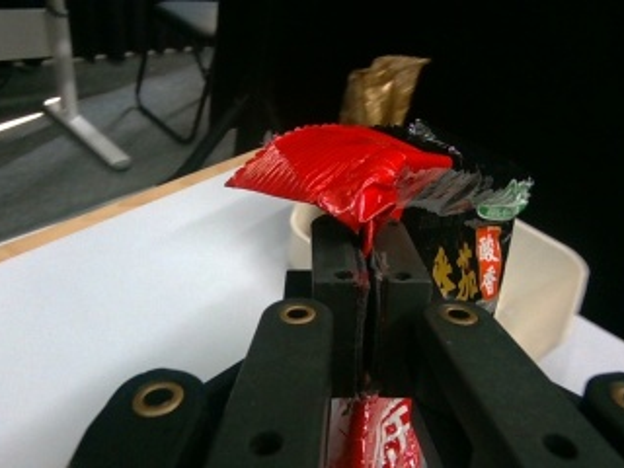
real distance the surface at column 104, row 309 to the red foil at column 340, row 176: 28.6 cm
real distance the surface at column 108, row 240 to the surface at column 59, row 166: 129.2 cm
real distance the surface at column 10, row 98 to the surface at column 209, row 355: 187.3 cm
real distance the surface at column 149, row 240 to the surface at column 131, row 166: 128.4 cm
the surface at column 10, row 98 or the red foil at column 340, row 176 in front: The red foil at column 340, row 176
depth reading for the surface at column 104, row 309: 32.2 cm
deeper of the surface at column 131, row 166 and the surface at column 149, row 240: The surface at column 131, row 166
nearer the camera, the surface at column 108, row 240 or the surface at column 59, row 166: The surface at column 108, row 240
